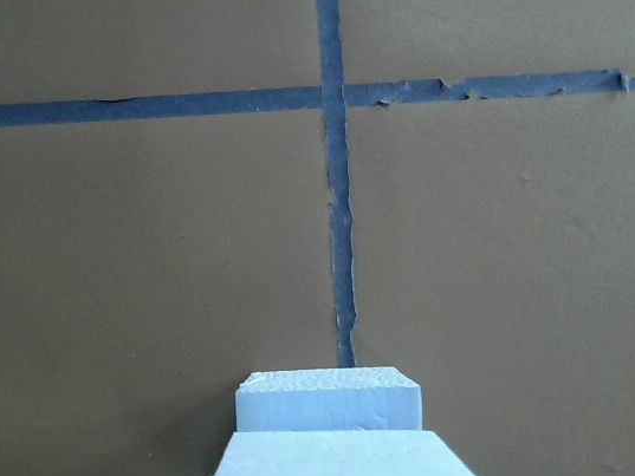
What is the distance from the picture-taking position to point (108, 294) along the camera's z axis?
9.11 inches

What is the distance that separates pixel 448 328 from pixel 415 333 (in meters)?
0.01

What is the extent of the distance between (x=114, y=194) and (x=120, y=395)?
0.282 ft

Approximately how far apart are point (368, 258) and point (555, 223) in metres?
0.08

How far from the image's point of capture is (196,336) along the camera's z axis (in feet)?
0.76

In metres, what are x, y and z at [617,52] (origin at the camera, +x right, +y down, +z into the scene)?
(0.132, -0.081, 0.249)

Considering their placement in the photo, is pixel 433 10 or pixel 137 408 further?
pixel 433 10

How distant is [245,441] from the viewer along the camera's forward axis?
155 mm

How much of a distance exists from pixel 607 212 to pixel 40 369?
25.1 centimetres

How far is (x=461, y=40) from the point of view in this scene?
9.73 inches

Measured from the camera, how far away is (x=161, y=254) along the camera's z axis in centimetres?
23.4

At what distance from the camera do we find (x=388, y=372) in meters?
0.21

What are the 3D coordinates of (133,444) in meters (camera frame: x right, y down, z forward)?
(-0.077, 0.087, 0.225)

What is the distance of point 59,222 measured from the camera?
0.23 m

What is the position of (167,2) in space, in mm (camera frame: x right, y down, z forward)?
(-67, -104, 246)

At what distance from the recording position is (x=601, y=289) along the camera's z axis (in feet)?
0.78

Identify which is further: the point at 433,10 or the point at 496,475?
the point at 433,10

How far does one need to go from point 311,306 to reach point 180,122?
98 mm

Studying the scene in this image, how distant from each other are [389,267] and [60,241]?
0.465ft

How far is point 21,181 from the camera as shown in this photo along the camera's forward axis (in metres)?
0.24
